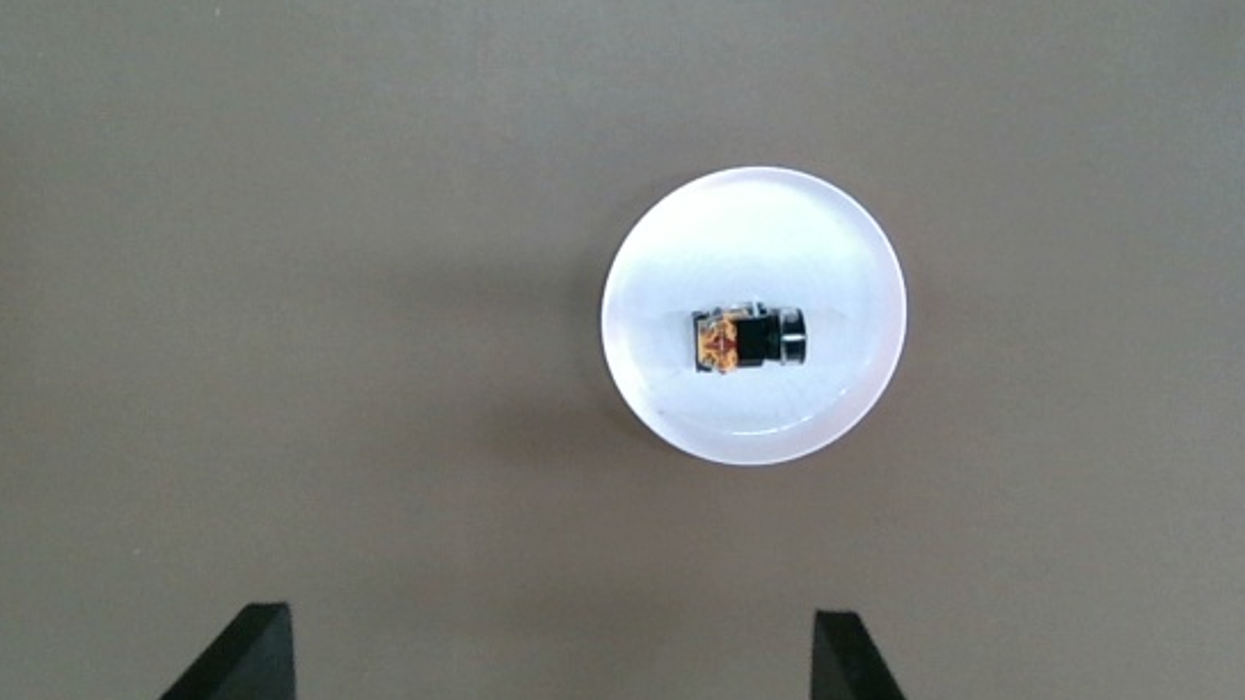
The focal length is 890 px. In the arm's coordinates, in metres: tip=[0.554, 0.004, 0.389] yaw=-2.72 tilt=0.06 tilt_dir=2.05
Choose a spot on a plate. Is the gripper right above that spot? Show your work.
Plate: pixel (767, 236)
Spot straight below the gripper: (593, 297)
Error right in the picture: about 0.108 m
Error up in the picture: about 0.037 m
Picture right, in the arm's axes = (cos(yaw), sin(yaw)) = (cos(-2.72), sin(-2.72)) = (-0.912, -0.409)
Picture up, in the arm's axes = (-sin(yaw), cos(yaw)) = (0.409, -0.912)
Move = error right * picture right + error up * picture up = 0.108 * (-0.912, -0.409) + 0.037 * (0.409, -0.912) = (-0.083, -0.078) m
Target = tip + move = (0.554, 0.004) + (-0.083, -0.078) = (0.471, -0.074) m
Distance to move = sqrt((-0.083)^2 + (-0.078)^2) = 0.114 m
Lined up (within 0.02 m)? 0.114 >= 0.02, so no
